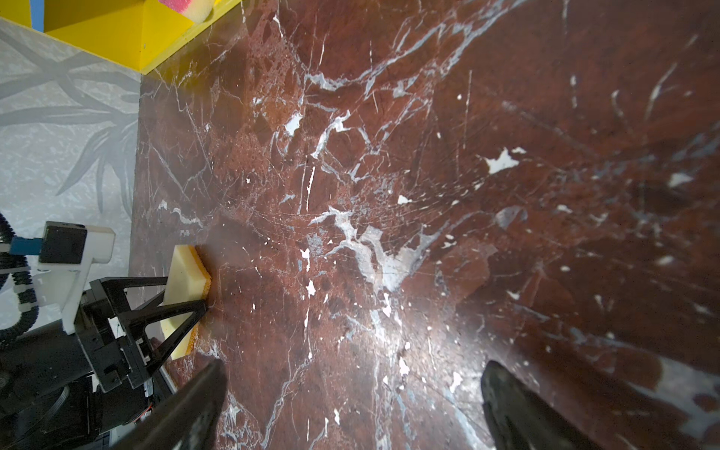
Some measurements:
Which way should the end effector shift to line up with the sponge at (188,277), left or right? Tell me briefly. Should be left.
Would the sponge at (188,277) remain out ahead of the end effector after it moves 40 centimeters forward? No.
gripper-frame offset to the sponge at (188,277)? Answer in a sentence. Move the gripper 18.7 centimeters left, 9.6 centimeters down and 18.1 centimeters forward.
